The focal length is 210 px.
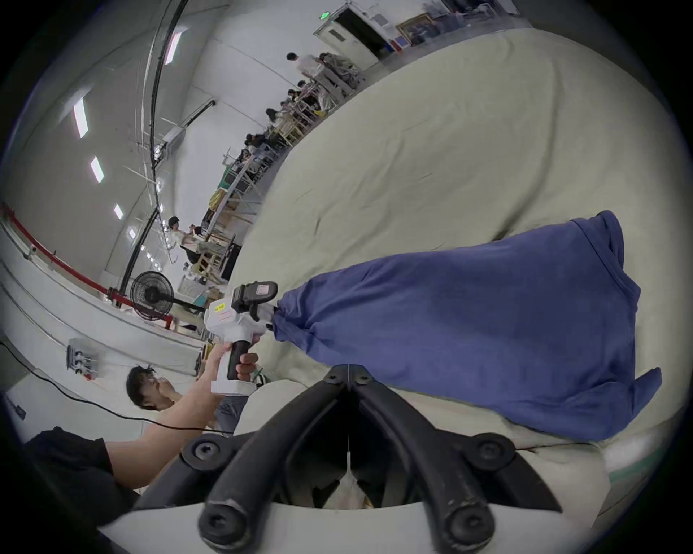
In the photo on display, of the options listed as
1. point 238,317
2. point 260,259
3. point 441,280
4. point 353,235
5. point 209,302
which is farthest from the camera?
point 209,302

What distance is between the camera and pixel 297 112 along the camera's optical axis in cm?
397.1

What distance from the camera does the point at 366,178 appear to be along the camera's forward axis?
1.479ft

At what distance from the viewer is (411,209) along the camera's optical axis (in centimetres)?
31.7

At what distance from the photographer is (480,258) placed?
0.198 metres

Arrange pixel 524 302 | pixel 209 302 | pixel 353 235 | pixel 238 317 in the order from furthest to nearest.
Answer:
pixel 209 302 → pixel 353 235 → pixel 238 317 → pixel 524 302

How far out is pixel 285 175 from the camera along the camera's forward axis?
1.114 metres

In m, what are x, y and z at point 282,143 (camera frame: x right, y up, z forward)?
(-1.811, 3.809, 4.856)

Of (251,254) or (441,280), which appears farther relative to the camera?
(251,254)

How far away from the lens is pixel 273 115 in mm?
3753

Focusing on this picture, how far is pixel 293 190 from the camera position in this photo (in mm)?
840

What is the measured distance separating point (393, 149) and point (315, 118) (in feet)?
17.984

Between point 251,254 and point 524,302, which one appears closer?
point 524,302

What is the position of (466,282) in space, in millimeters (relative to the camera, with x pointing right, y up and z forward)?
(133, -6, 203)

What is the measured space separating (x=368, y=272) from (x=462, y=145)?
29.0 cm

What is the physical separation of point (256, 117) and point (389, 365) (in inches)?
356.99

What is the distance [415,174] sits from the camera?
339 mm

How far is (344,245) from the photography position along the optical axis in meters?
0.407

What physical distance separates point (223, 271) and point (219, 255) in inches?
89.68

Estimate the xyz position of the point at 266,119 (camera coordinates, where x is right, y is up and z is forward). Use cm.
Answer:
(-304.6, 602.7, 591.0)

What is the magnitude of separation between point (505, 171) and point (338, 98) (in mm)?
4806

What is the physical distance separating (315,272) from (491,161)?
0.398 meters

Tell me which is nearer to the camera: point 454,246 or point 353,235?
point 454,246
